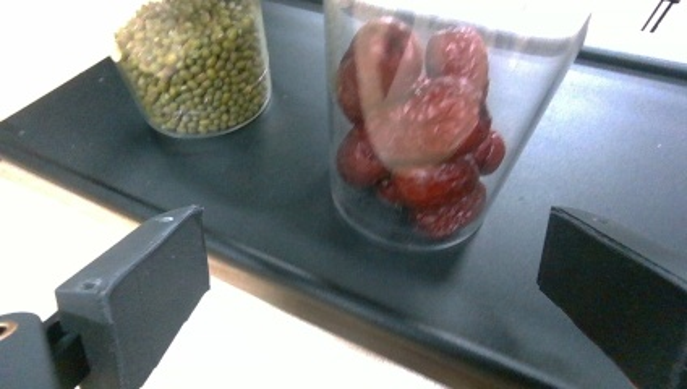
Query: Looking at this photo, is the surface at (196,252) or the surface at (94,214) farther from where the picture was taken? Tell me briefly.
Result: Farther: the surface at (94,214)
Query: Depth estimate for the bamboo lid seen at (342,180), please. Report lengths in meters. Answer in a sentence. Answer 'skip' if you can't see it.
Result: skip
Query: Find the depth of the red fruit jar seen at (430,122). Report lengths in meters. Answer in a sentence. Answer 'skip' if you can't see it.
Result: Its depth is about 0.091 metres.
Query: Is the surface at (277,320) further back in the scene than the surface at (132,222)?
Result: no
